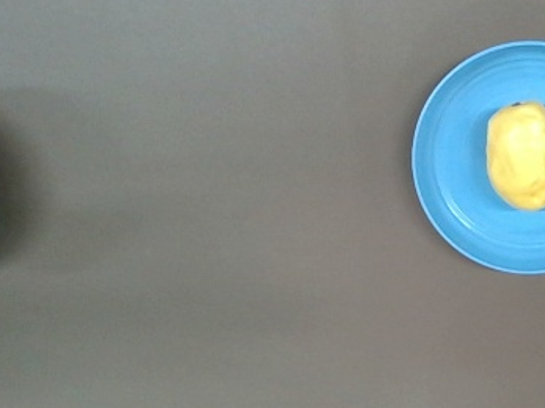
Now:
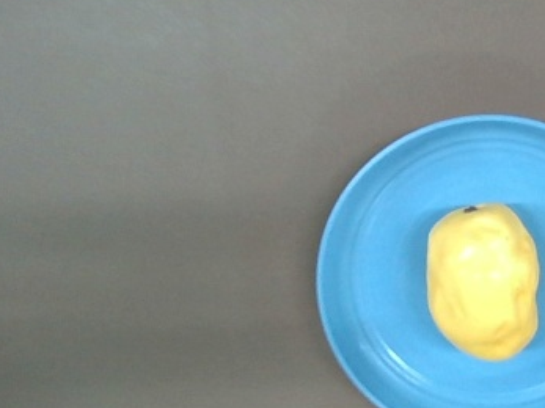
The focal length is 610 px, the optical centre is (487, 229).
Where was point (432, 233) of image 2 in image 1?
[491, 120]
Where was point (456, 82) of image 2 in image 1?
[508, 20]
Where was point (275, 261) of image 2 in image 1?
[381, 144]
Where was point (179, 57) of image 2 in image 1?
[322, 1]
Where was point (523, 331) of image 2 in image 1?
out of view
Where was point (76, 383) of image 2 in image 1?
[241, 230]
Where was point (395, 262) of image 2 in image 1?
[463, 145]
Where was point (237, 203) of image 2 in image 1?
[357, 103]
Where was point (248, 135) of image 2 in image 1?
[366, 56]
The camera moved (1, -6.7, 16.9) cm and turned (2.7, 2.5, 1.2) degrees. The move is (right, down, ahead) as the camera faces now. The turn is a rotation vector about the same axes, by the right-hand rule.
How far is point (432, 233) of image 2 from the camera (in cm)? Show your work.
Match in image 1: (491, 120)
Lens distortion: small
Without the rotation = (491, 120) rotated by (-2.7, -2.5, -1.2) degrees = (462, 150)
Disparity in y = 150 − 233 = -83 px
Pixels from centre = 150 − 229 = -79 px
Depth = (focal length × move down − pixels from centre × move ahead) ÷ disparity = (610 × (-6.7) − (-79) × 16.9) ÷ (-83) = (-4087 − (-1335.1)) ÷ (-83) = -2751.9 ÷ (-83) = 33.2 cm
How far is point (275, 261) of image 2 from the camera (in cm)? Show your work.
Match in image 1: (381, 144)
Lens distortion: small
Without the rotation = (381, 144) rotated by (-2.7, -2.5, -1.2) degrees = (353, 175)
Disparity in y = 175 − 261 = -86 px
Pixels from centre = 175 − 229 = -54 px
Depth = (focal length × move down − pixels from centre × move ahead) ÷ disparity = (610 × (-6.7) − (-54) × 16.9) ÷ (-86) = (-4087 − (-912.6)) ÷ (-86) = -3174.4 ÷ (-86) = 36.9 cm
